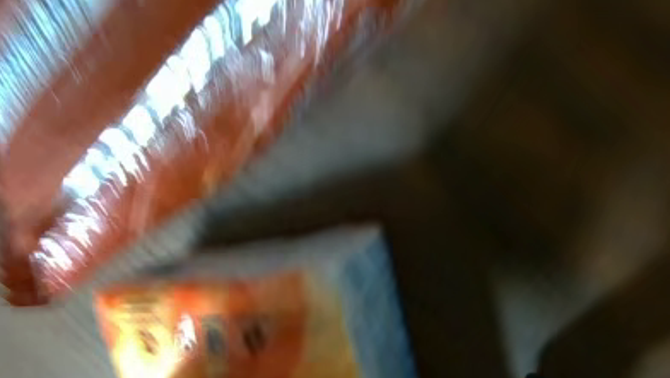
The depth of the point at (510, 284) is 94 mm.
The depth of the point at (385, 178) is 99 mm.
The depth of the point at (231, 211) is 116 mm.
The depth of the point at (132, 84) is 83 mm.
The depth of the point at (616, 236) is 85 mm.
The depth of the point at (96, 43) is 85 mm.
